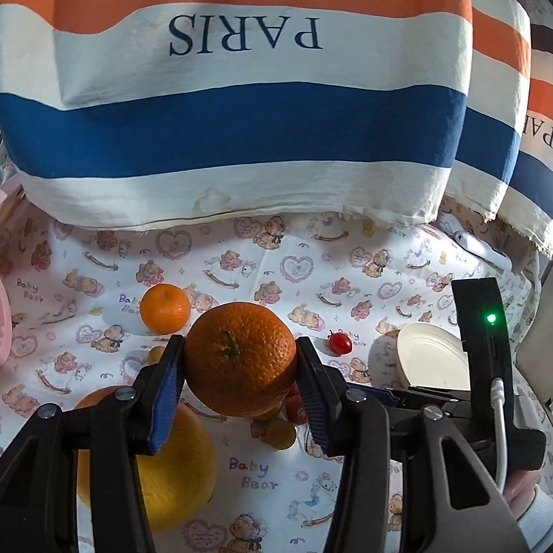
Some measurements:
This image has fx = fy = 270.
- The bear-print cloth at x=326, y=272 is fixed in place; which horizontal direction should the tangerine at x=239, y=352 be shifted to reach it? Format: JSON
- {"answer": "right"}
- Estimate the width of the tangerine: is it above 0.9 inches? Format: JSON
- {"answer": true}
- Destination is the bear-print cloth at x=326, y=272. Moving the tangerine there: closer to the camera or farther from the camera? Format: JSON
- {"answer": "farther"}
